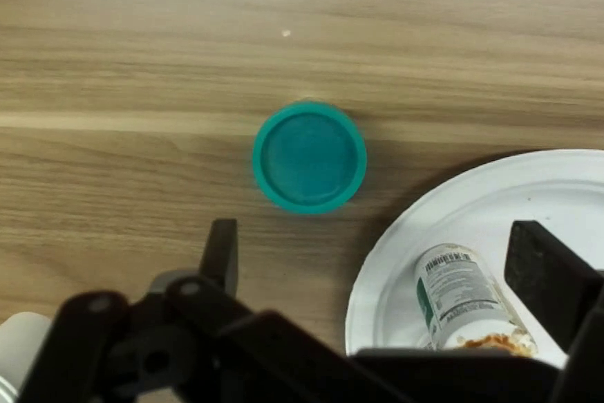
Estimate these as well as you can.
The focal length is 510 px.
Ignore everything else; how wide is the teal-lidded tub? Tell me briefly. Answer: 5.0 cm
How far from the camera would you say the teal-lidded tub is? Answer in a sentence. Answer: I'd say 22.7 cm.
